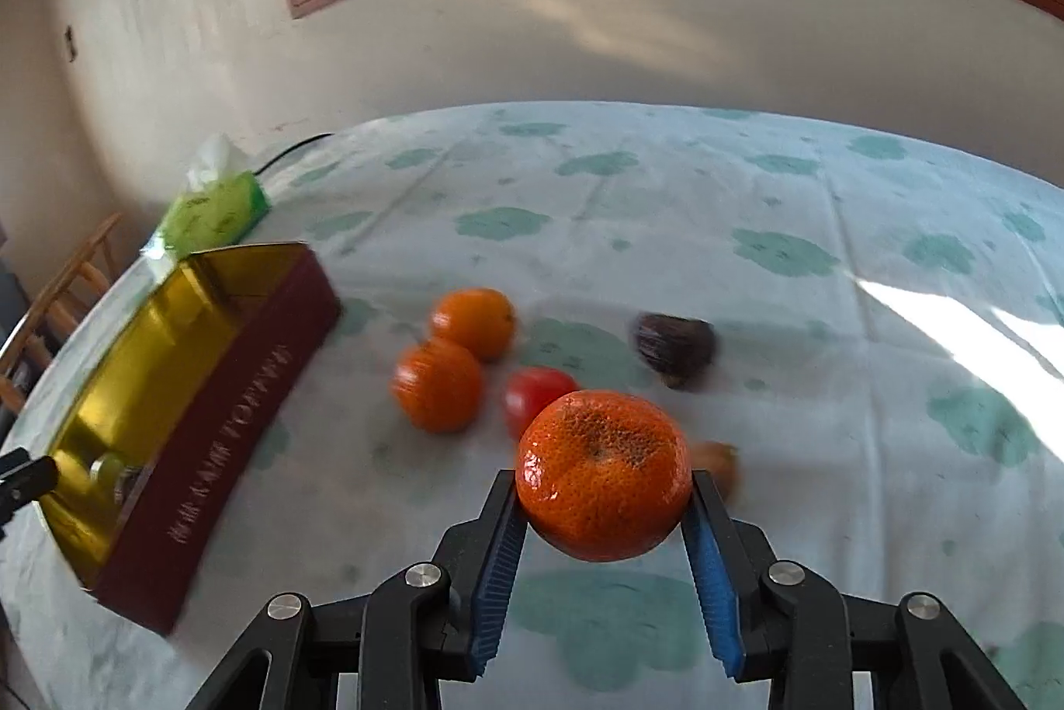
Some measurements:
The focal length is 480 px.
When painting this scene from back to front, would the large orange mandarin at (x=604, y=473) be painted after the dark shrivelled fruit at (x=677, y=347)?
yes
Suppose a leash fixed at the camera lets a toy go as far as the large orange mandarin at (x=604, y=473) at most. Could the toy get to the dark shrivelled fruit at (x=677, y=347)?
no
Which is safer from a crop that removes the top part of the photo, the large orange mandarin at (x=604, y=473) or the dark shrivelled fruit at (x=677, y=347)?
the large orange mandarin
